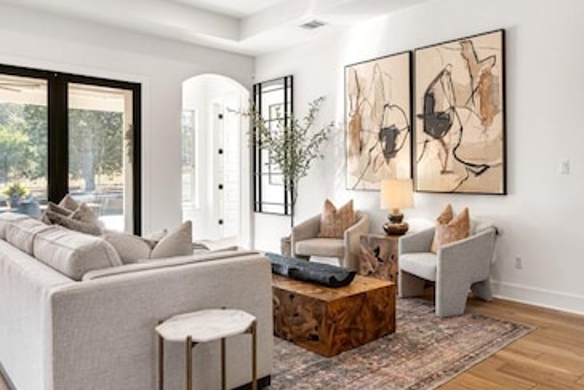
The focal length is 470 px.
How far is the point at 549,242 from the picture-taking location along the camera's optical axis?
369 centimetres

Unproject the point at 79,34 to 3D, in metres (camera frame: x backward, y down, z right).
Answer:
(-5.74, -1.83, -2.34)

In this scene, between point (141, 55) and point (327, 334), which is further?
point (141, 55)

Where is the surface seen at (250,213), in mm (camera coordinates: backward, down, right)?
(-7292, 262, -569)

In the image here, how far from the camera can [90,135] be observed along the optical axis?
6.02m

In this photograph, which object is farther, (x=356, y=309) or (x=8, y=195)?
(x=8, y=195)

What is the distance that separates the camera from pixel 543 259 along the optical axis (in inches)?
147

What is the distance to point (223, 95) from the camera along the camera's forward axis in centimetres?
812

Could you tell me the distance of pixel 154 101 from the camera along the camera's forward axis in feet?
20.7

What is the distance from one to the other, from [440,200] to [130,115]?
13.0 ft

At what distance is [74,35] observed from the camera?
5.71m

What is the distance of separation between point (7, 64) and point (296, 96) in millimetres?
3143

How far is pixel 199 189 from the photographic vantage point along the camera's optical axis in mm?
8285

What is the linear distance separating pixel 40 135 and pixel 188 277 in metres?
4.25

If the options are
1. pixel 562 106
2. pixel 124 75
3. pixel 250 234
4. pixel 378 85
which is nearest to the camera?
pixel 562 106

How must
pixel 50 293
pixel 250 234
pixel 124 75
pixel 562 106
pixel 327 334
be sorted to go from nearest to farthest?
pixel 50 293
pixel 327 334
pixel 562 106
pixel 124 75
pixel 250 234

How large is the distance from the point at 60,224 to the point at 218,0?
3554mm

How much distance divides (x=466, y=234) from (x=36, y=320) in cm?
310

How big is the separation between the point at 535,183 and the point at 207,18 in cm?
443

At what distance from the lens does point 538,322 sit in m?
3.38

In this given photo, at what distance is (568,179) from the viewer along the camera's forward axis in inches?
139

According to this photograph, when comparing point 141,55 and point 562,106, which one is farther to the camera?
point 141,55

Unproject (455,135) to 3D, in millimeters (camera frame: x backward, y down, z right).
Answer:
(-4342, -578, 1577)
